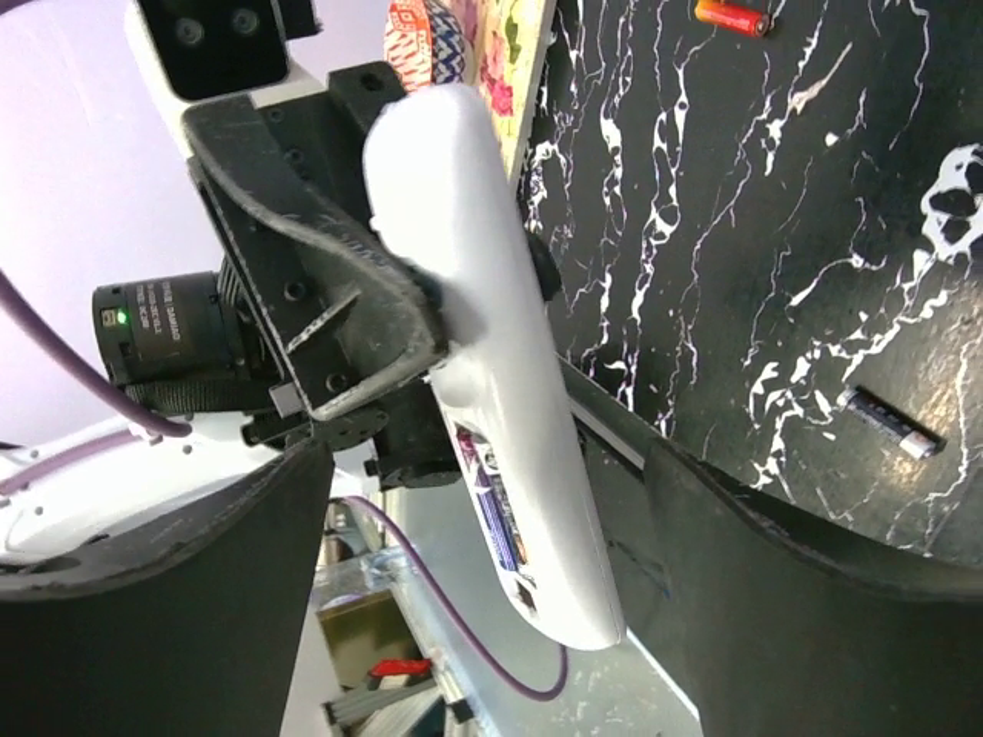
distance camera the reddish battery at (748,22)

Roughly 0.293 m

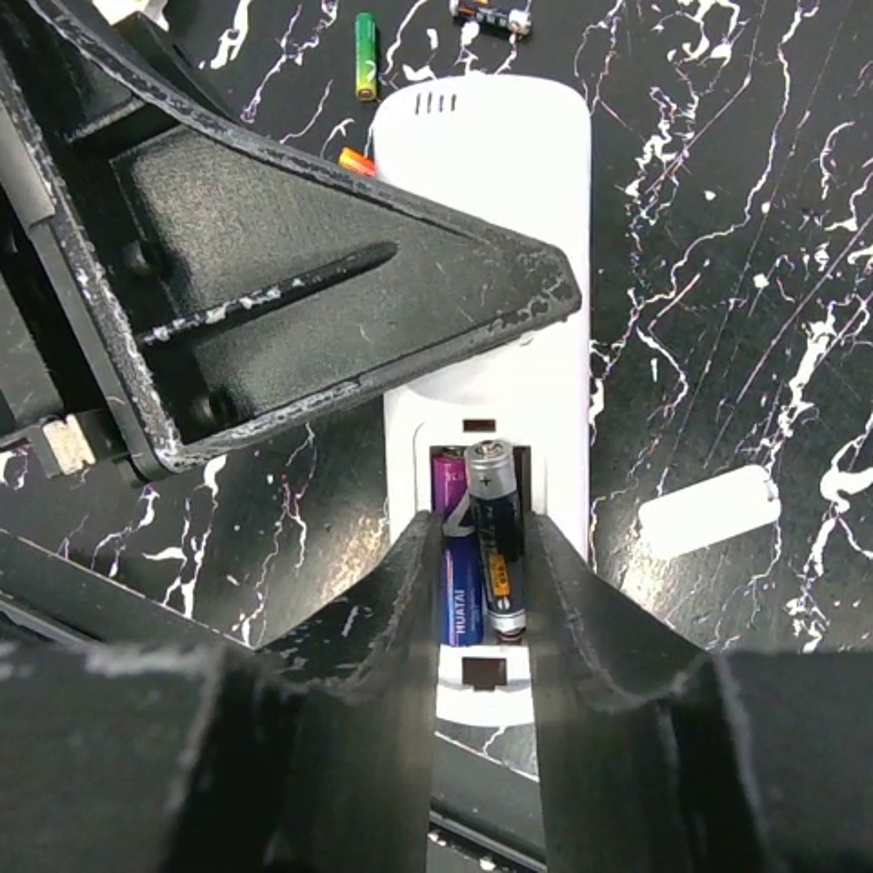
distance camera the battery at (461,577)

Roughly 0.152 m

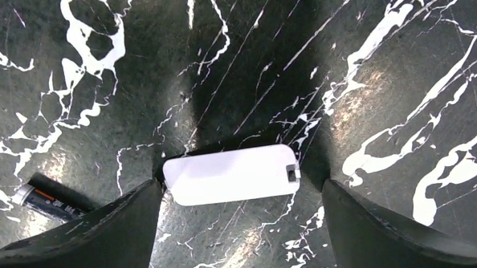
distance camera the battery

Roughly 0.145 m

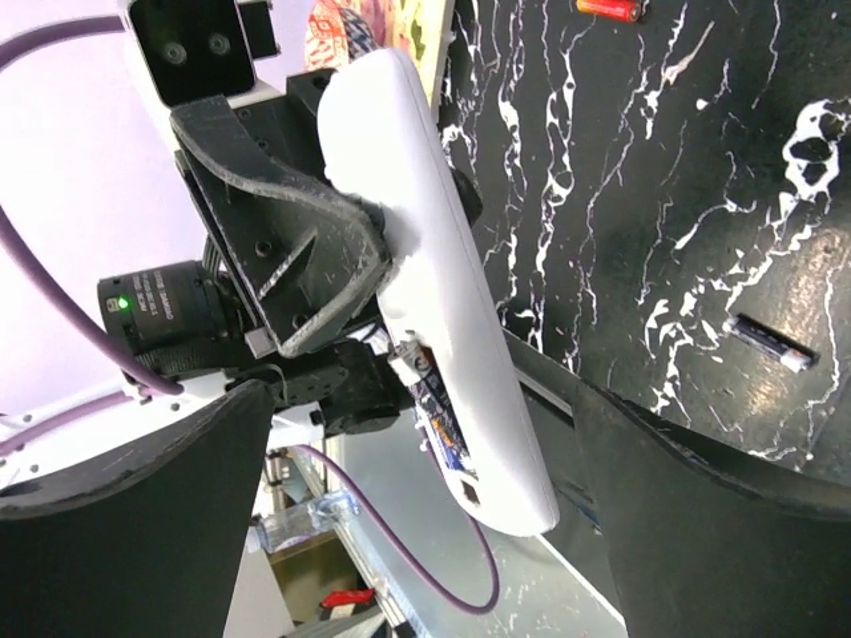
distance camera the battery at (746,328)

Roughly 0.275 m

